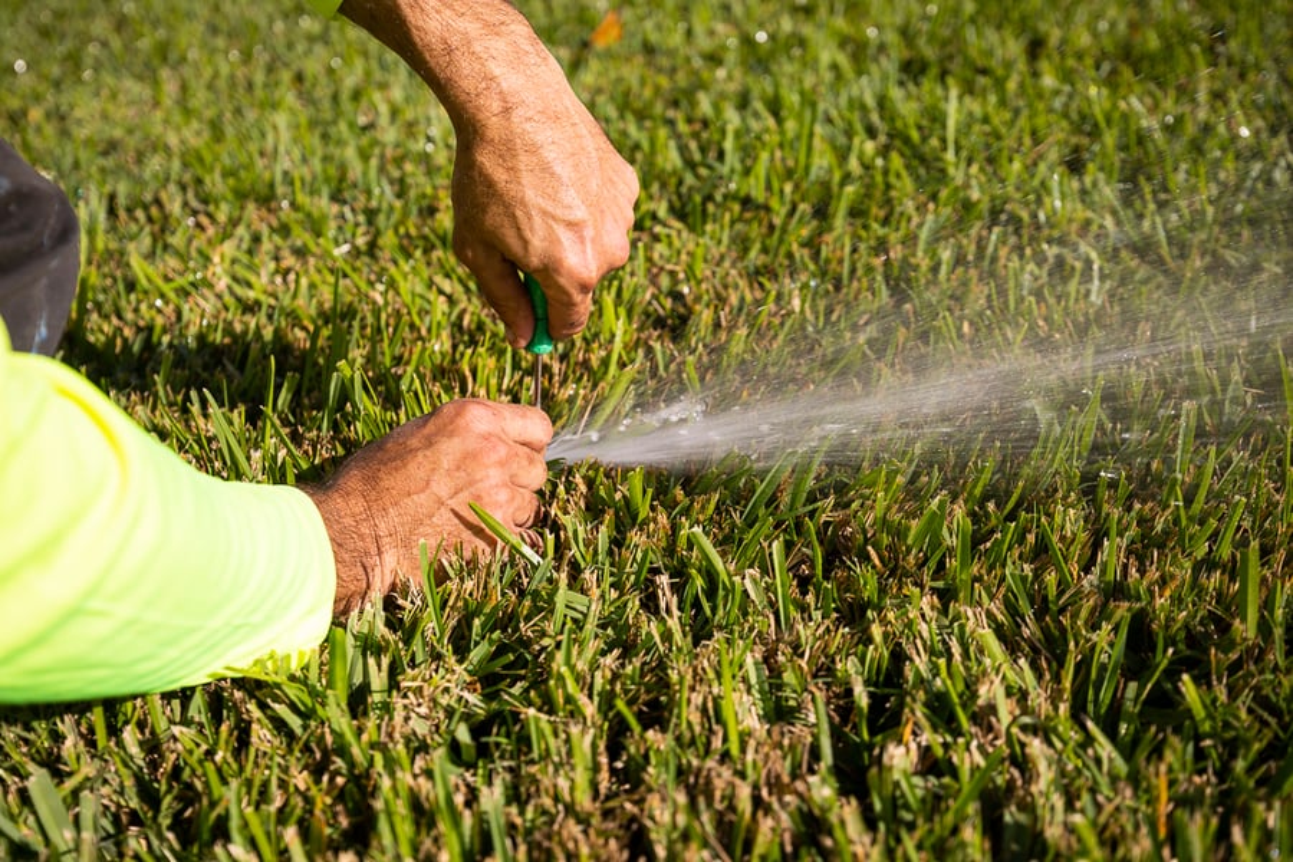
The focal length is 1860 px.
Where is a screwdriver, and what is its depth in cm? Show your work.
Location: (539, 336)
Opposite edges: (533, 276), (540, 408)
Apparent size = √((540 - 533)² + (408 - 276)²) = 132 px
True size ≈ 7.2 cm
Distance = focal length · true size / apparent size = 1860 · 7.2 / 132 = 101.5 cm
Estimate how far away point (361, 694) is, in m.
0.907
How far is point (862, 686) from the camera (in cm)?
88.3
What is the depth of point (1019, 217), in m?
1.296
